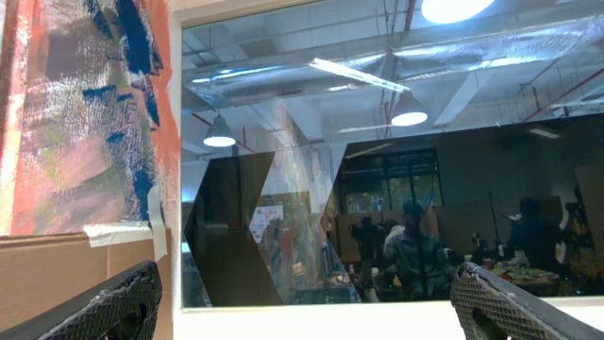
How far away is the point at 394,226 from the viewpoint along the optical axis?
80.2 centimetres

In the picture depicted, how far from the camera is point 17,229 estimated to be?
0.473 metres

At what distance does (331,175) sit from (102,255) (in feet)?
1.863

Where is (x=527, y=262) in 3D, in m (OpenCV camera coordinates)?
(0.533, 0.219, 0.725)

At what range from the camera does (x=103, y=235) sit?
0.623 metres

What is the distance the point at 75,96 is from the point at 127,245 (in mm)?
328

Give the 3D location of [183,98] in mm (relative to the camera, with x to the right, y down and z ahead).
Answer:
(-380, -226, 964)

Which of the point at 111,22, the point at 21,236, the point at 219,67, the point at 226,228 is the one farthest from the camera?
the point at 219,67

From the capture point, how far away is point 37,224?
1.647 ft

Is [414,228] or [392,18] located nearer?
[414,228]

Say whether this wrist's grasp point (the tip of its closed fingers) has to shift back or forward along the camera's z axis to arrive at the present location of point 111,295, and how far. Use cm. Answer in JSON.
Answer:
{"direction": "back", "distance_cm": 1.8}

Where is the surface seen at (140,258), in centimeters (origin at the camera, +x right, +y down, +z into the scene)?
(-38.5, 20.7, 71.6)

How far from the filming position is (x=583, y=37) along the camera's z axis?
0.794 m

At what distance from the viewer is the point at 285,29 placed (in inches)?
38.67

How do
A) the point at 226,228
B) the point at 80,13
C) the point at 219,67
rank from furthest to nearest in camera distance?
the point at 219,67 > the point at 226,228 > the point at 80,13

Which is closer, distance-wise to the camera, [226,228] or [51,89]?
[51,89]

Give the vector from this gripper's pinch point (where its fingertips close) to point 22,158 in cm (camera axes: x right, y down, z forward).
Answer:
(-45.2, -5.3, 39.2)

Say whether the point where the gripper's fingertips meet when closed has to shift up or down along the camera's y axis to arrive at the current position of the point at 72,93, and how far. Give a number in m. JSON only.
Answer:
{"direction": "up", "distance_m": 0.180}

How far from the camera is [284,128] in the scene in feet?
2.986

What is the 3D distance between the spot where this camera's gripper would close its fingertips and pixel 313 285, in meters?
0.770

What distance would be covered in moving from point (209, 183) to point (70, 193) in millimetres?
374

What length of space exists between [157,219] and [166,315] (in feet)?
0.823

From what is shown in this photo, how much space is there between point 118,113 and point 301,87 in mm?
494

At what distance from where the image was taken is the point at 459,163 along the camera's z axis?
31.43 inches

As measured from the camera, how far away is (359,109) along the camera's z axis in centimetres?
88.5

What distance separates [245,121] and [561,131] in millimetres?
841

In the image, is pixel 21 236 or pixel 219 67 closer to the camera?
pixel 21 236
